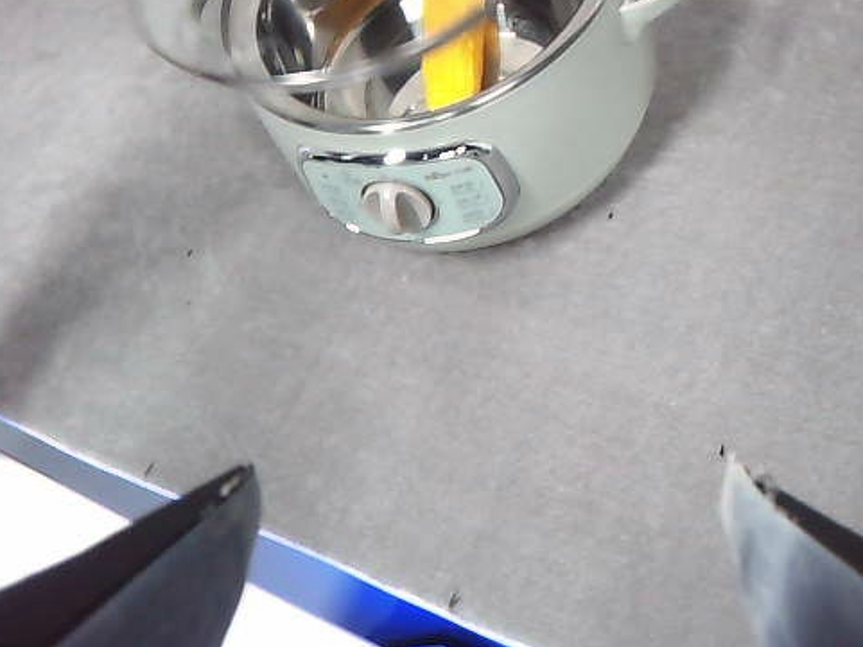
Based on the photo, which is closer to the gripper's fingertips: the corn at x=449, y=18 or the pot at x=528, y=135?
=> pot
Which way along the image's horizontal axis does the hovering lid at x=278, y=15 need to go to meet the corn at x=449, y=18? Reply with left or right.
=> right
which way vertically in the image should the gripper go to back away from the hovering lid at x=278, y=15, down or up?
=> down
